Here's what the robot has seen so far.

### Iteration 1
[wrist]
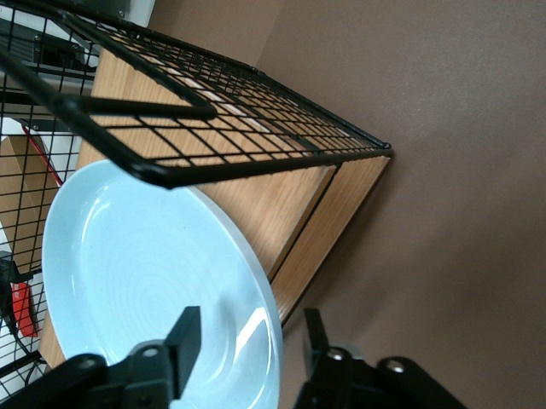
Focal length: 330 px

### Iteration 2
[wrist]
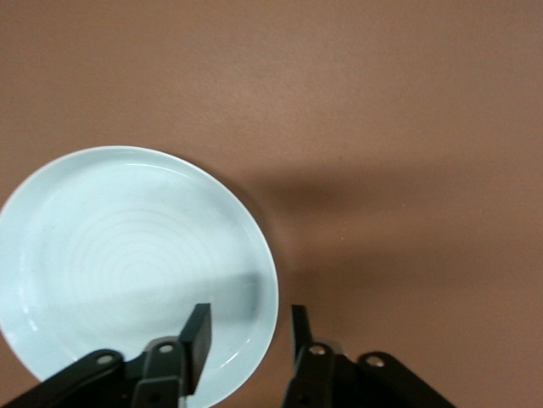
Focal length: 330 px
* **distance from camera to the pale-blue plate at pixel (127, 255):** 21.9 cm.
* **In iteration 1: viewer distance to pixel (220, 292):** 17.0 cm.
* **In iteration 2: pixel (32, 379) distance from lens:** 24.2 cm.
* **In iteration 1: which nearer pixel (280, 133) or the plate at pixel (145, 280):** Pixel (280, 133).
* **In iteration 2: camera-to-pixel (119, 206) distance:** 21.3 cm.
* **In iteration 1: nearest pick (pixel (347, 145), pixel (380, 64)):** Pixel (347, 145).
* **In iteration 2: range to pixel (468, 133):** 19.5 cm.
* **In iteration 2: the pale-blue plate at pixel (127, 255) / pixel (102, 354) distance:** 11.6 cm.
